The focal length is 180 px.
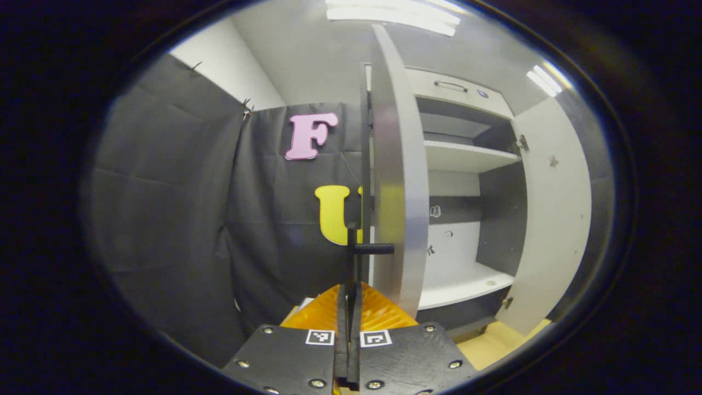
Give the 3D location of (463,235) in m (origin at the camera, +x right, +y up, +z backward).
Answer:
(0.303, -0.106, -0.390)

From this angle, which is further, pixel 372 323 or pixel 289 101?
pixel 289 101

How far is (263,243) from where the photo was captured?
48.7cm

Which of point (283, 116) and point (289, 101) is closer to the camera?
point (283, 116)

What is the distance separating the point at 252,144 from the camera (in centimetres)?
50.6

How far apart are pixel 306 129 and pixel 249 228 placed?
404 mm

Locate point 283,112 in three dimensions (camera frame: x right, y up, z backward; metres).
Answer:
(-0.231, 0.349, -0.511)

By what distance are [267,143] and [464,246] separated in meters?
0.691

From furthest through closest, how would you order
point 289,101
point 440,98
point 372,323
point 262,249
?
point 289,101 → point 262,249 → point 440,98 → point 372,323

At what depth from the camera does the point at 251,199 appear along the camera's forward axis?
49.3cm

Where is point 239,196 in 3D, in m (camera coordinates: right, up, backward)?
(-0.368, 0.015, -0.502)

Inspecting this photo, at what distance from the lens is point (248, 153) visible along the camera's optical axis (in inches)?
19.87

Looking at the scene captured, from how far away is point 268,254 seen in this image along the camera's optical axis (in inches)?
19.15

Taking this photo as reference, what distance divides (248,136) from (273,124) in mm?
109

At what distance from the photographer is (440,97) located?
0.696ft

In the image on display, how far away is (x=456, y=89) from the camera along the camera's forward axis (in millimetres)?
213

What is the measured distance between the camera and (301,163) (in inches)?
19.82

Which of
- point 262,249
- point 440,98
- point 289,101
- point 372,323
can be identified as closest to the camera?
point 372,323

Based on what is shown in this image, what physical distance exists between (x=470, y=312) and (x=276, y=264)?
0.584 metres

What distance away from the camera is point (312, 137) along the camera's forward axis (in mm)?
507

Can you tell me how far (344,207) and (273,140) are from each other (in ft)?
1.102

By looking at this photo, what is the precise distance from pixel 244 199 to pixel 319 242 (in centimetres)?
29.2
